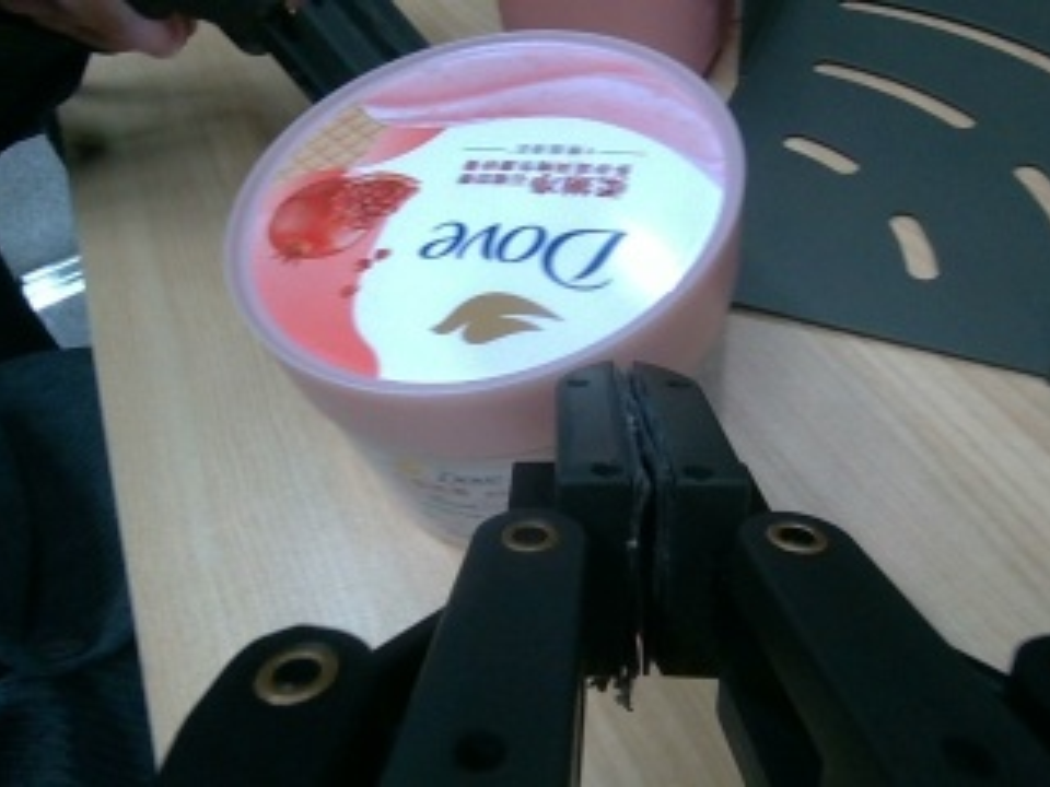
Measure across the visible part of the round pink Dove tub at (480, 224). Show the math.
Real size ≈ 9.0 cm
Opposite edges: (303, 385), (707, 88)
Apparent size = sqrt((707 - 303)^2 + (385 - 88)^2) = 501 px
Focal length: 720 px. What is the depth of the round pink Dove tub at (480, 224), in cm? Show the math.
Depth = focal length * real size / apparent size = 720 * 9.0 / 501 = 12.9 cm
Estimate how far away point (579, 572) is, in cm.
6.5
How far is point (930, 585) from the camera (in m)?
0.146
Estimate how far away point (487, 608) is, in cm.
6.0
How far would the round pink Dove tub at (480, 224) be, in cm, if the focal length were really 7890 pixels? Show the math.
Depth = focal length * real size / apparent size = 7890 * 9.0 / 501 = 141.7 cm
